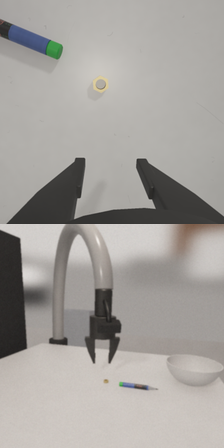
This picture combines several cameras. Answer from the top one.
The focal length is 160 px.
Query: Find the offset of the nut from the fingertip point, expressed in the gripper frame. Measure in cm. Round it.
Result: 1 left, 5 up, 3 forward
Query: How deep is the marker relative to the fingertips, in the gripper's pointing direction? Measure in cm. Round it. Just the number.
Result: 2
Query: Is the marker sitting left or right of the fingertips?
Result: left
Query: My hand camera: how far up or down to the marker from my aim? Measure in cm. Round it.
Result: 10 up
